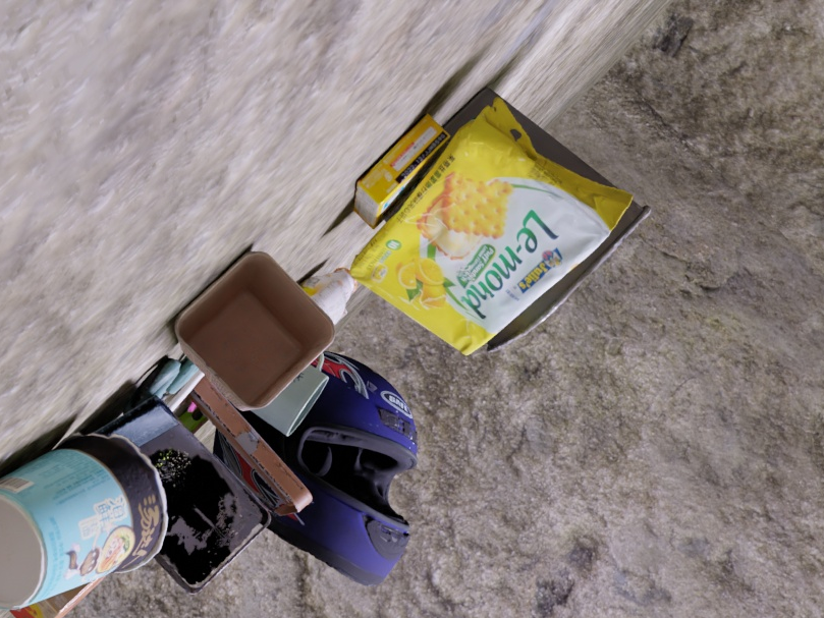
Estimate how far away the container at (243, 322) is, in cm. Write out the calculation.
Endpoints: (205, 375), (300, 286)
Real size: about 10.0 cm
Apparent size = sqrt((300 - 205)^2 + (375 - 286)^2) = 130 px
Focal length: about 930 px
Distance from the camera = focal length * real size / apparent size = 930 * 10.0 / 130 = 71.5 cm
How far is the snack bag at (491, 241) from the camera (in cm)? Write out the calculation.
Endpoints: (555, 160), (423, 326)
Real size: about 19.8 cm
Apparent size = sqrt((555 - 423)^2 + (326 - 160)^2) = 212 px
Distance from the camera = focal length * real size / apparent size = 930 * 19.8 / 212 = 86.9 cm
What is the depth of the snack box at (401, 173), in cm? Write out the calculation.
Endpoints: (435, 120), (357, 215)
Real size: about 11.5 cm
Apparent size = sqrt((435 - 357)^2 + (215 - 120)^2) = 123 px
Distance from the camera = focal length * real size / apparent size = 930 * 11.5 / 123 = 87.0 cm
